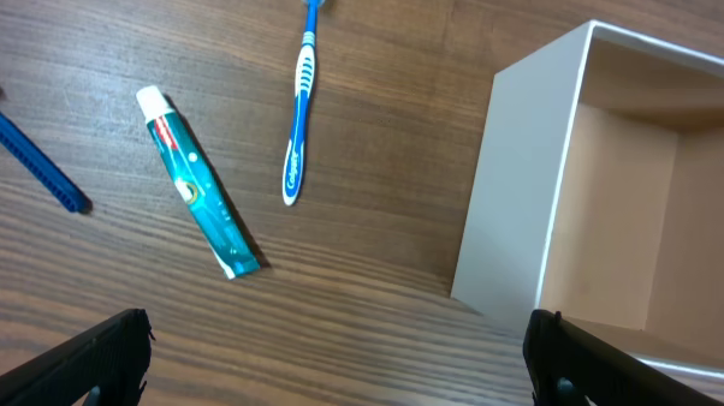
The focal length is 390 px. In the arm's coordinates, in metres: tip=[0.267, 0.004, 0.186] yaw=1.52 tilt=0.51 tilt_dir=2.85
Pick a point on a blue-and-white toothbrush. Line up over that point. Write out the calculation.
Blue-and-white toothbrush: at (292, 166)
Spot straight below the gripper: (302, 246)
Error right in the image ≈ -0.009 m
Error up in the image ≈ 0.060 m
Image right, in the arm's axes = (cos(yaw), sin(yaw)) = (cos(1.52), sin(1.52)) = (0.051, 0.999)
Image up, in the arm's axes = (-sin(yaw), cos(yaw)) = (-0.999, 0.051)
Move = error right × image right + error up × image up = -0.009 × (0.051, 0.999) + 0.060 × (-0.999, 0.051) = (-0.060, -0.006) m
Target = tip + move = (0.267, 0.004) + (-0.060, -0.006) = (0.207, -0.002) m
Length of the move = √((-0.060)² + (-0.006)²) = 0.060 m
Already lined up (within 0.02 m)? 0.060 ≥ 0.02, so no
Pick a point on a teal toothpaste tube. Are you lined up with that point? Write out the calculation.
Teal toothpaste tube: at (188, 167)
Spot straight below the gripper: (302, 246)
Error right in the image ≈ -0.079 m
Error up in the image ≈ 0.055 m
Image right, in the arm's axes = (cos(yaw), sin(yaw)) = (cos(1.52), sin(1.52)) = (0.051, 0.999)
Image up, in the arm's axes = (-sin(yaw), cos(yaw)) = (-0.999, 0.051)
Move = error right × image right + error up × image up = -0.079 × (0.051, 0.999) + 0.055 × (-0.999, 0.051) = (-0.059, -0.076) m
Target = tip + move = (0.267, 0.004) + (-0.059, -0.076) = (0.208, -0.072) m
Length of the move = √((-0.059)² + (-0.076)²) = 0.096 m
Lined up (within 0.02 m)? 0.096 ≥ 0.02, so no
